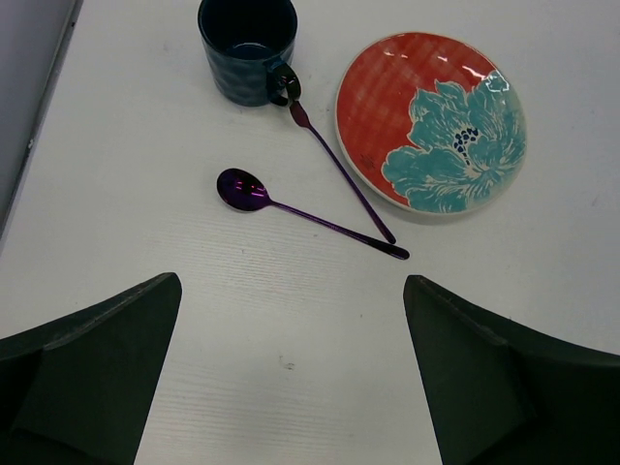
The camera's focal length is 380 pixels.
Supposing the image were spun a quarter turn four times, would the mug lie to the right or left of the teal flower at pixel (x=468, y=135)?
left
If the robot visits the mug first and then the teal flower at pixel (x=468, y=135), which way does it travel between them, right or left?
right
